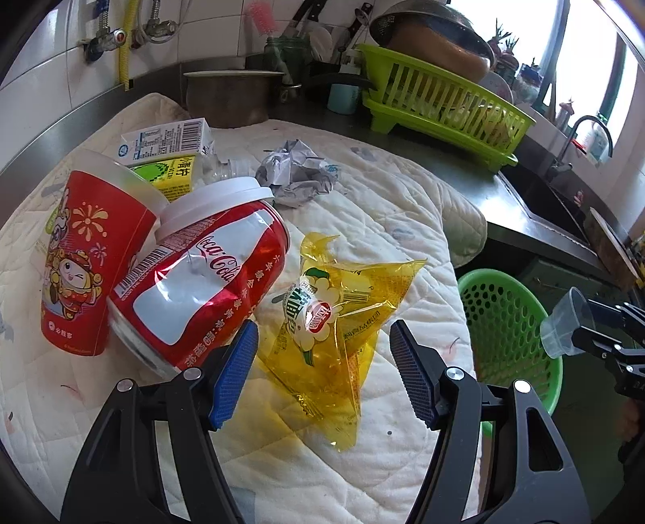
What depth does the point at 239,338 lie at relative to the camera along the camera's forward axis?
9.6cm

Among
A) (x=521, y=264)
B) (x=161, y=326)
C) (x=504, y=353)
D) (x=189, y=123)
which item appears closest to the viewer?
(x=161, y=326)

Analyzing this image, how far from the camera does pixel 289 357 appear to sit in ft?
0.44

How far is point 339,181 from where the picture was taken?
0.28m

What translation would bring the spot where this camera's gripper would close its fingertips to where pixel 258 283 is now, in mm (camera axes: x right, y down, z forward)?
(-36, -22, 4)

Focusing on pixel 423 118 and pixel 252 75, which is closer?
pixel 252 75

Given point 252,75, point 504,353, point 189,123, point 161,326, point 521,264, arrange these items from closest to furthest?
point 161,326 < point 189,123 < point 252,75 < point 504,353 < point 521,264

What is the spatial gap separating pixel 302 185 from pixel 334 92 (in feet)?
1.29

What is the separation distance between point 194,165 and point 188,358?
177 millimetres

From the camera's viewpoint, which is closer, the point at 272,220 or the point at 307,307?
the point at 307,307

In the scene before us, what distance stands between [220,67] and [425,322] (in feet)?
1.97

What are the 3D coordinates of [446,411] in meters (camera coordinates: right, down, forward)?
(0.038, 0.047, 0.060)

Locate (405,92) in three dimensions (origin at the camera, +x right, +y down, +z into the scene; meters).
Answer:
(0.149, -0.311, 0.365)

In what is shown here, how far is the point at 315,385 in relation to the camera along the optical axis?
12.9cm

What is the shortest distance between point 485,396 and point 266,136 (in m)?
0.39

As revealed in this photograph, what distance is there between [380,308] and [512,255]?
44.4 centimetres

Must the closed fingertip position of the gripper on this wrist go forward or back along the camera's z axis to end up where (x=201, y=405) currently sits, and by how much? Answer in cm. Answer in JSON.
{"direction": "back", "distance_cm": 6.8}

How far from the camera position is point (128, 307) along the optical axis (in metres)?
0.08

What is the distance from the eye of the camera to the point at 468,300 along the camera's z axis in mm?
363

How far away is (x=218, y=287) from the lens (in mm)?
112

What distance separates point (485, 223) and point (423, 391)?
0.33 meters

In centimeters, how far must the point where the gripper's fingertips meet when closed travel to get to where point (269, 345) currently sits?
4.4

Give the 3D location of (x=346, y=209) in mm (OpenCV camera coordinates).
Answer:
(21, -51, 245)

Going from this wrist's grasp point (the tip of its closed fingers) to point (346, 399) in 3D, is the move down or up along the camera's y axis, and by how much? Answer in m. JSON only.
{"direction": "down", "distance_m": 0.045}

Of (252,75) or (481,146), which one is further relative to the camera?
(481,146)

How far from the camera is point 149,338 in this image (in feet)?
0.27

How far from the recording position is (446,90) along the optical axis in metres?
0.34
